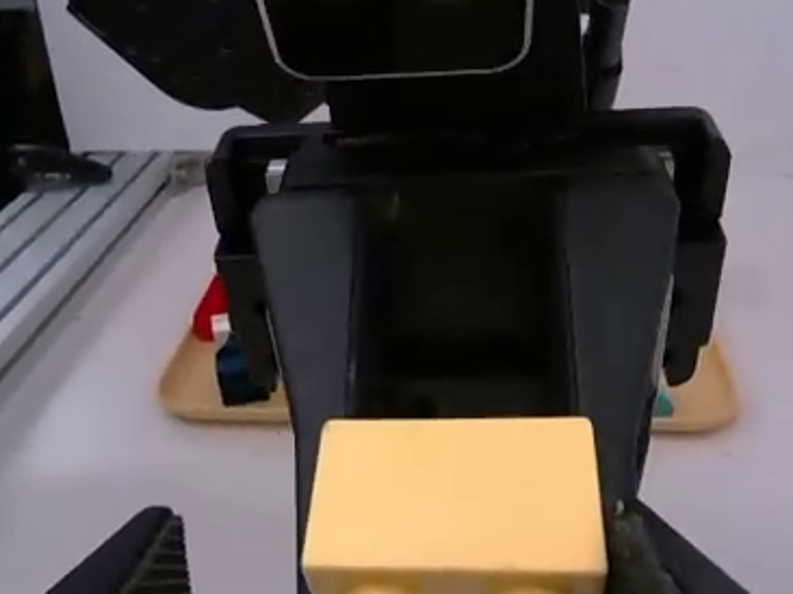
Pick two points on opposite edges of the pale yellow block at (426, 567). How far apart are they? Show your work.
Real size ≈ 3.1 cm
Endpoints: (304, 567), (605, 567)
Size in the image = 605 − 304 = 301 px
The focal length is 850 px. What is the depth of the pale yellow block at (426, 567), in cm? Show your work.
Distance from the camera = focal length × real size / size in the image = 850 × 3.1 / 301 = 8.8 cm
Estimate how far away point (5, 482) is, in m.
0.514
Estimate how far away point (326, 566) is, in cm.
8.8
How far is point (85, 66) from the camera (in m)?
0.923
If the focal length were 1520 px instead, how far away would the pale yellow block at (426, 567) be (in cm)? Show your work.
Distance from the camera = focal length × real size / size in the image = 1520 × 3.1 / 301 = 15.7 cm
